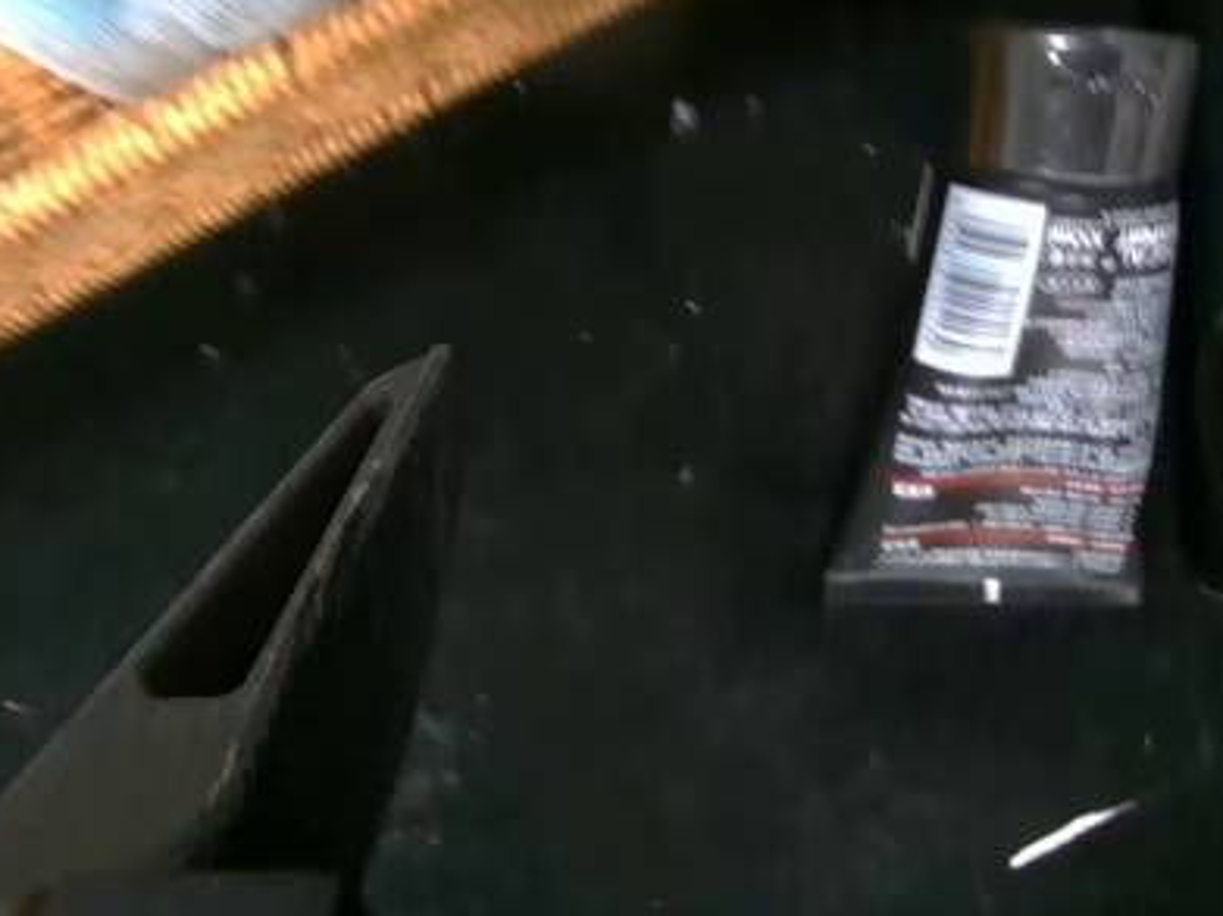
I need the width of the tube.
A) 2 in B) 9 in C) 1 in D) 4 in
A
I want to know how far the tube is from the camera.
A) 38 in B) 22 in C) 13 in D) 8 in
D
